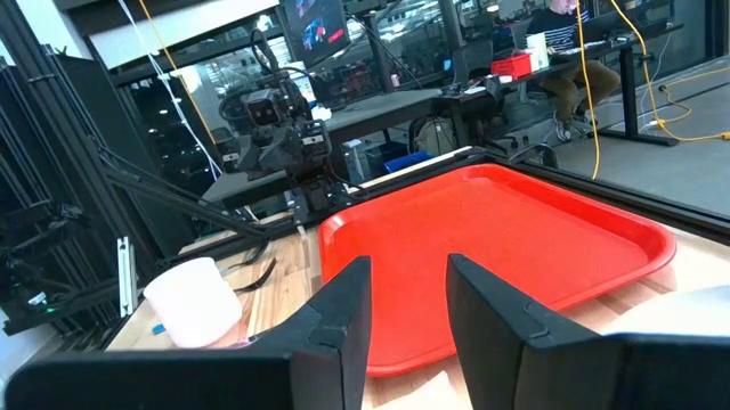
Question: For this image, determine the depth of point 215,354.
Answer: Looks like 0.04 metres.

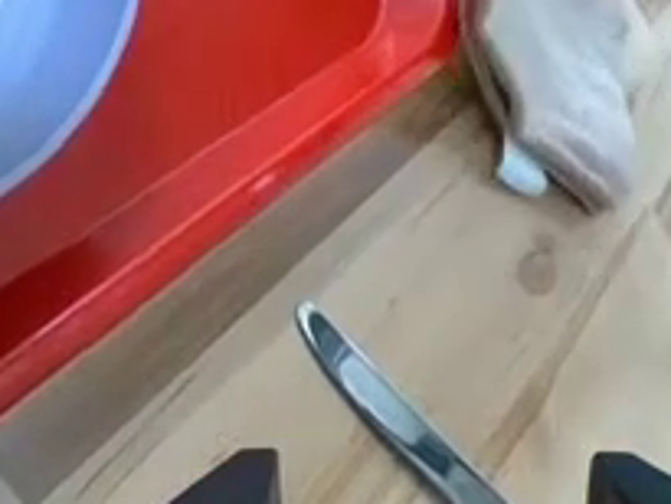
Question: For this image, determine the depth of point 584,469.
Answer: Looks like 0.39 metres.

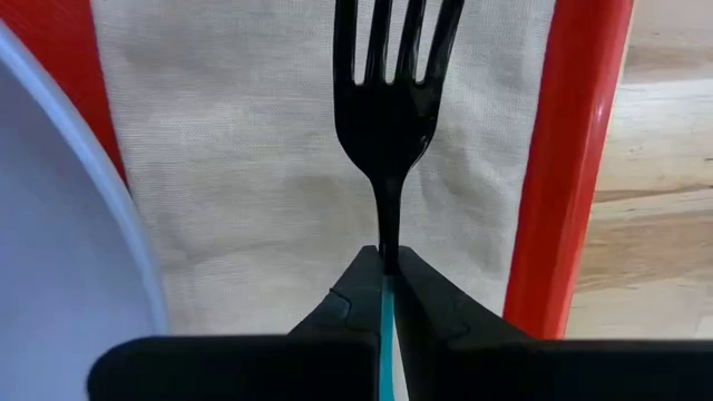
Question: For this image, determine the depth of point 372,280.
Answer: Looks like 0.08 metres.

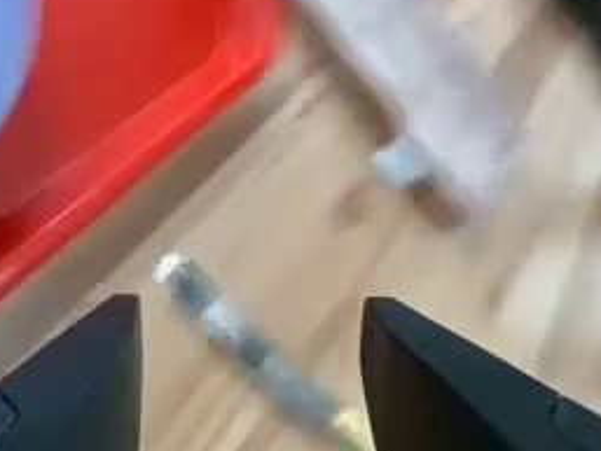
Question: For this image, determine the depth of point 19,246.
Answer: Looks like 0.25 metres.

